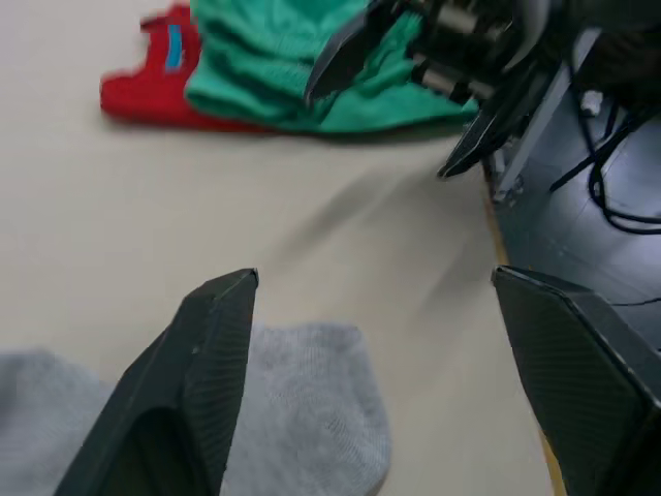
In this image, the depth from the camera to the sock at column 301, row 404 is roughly 16 cm.
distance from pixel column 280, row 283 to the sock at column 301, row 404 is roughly 6 cm
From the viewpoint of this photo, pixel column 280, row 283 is 20 cm away.
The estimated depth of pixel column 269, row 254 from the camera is 22 cm.
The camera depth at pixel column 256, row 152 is 28 cm.
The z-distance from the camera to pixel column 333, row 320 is 19 cm.
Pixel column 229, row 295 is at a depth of 8 cm.
